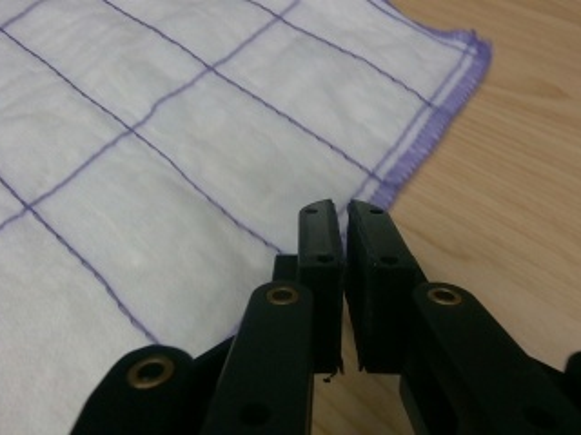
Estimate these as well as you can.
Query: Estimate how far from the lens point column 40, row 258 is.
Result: Looks like 13.2 cm.
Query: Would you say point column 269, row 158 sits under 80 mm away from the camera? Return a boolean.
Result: False
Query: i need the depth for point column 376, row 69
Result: Roughly 17.3 cm from the viewpoint.
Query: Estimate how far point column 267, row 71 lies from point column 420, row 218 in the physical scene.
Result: Just about 9.3 cm.
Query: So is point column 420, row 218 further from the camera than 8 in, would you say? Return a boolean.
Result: False
